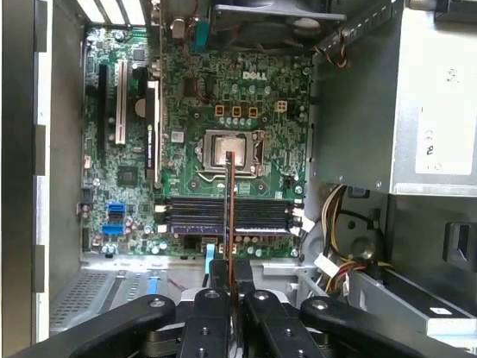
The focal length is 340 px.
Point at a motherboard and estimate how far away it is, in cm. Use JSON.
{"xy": [156, 141], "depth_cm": 30.2}
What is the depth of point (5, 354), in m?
0.222
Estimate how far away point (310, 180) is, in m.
0.398
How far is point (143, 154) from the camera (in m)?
0.373
